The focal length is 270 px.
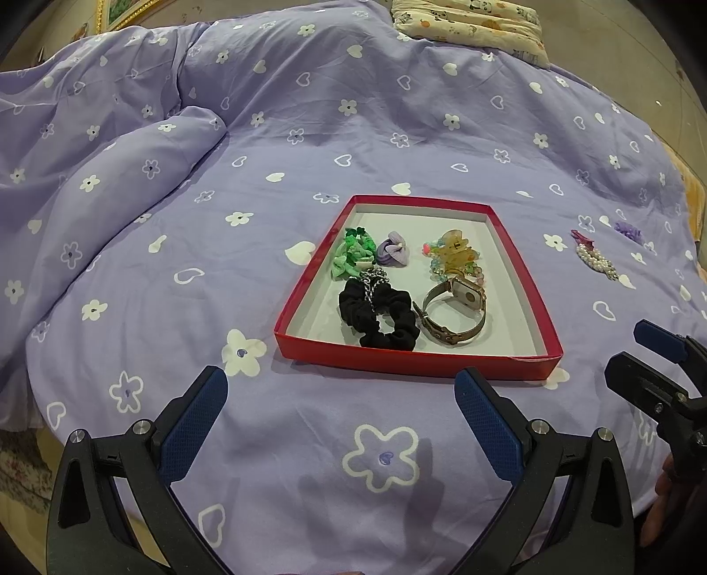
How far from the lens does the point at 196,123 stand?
1.710ft

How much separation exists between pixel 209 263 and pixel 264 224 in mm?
103

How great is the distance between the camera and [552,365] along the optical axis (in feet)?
0.468

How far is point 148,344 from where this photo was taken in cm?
21.7

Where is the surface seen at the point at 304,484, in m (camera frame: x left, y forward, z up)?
(0.021, 0.125, -0.109)

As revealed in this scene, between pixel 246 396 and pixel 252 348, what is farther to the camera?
pixel 252 348

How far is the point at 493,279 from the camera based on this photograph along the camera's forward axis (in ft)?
0.845

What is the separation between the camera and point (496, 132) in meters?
0.492

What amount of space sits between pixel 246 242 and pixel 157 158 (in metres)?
0.354

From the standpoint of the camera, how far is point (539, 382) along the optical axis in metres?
0.150

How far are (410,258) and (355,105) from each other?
44.1cm

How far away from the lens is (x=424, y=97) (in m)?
0.484

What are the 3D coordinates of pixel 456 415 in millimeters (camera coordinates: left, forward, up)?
(-70, 142, -75)

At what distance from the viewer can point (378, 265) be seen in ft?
0.969

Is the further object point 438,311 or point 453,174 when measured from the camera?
point 453,174

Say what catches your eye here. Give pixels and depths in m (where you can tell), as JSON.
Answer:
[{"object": "black scrunchie", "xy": [382, 316]}, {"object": "red tray", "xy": [305, 290], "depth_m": 0.244}, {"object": "pearl bracelet", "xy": [596, 261]}, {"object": "wristwatch", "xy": [455, 309], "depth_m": 0.229}, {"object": "folded quilt", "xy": [102, 146]}, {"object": "purple bow", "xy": [393, 252], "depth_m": 0.289}]

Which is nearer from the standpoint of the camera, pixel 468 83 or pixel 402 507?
pixel 402 507

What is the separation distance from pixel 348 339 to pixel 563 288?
256 mm
